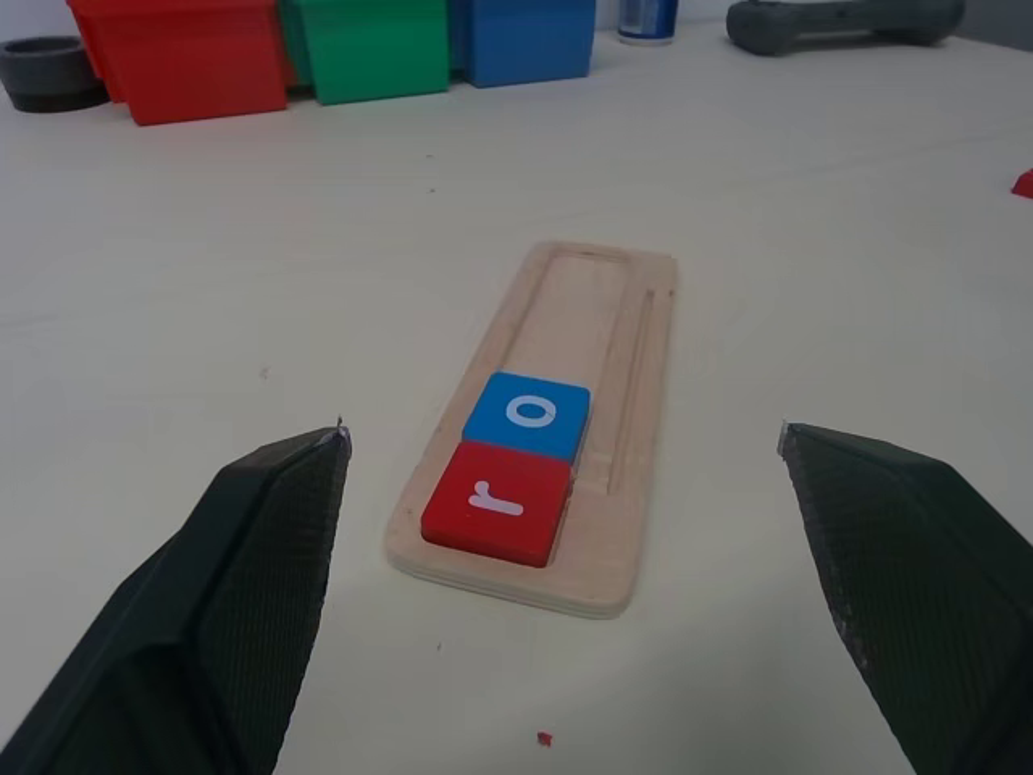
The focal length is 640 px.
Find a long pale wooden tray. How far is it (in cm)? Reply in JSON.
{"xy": [625, 347], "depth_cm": 21.3}
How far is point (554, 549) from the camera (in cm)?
14.8
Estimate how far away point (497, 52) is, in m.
0.476
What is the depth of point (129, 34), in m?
0.389
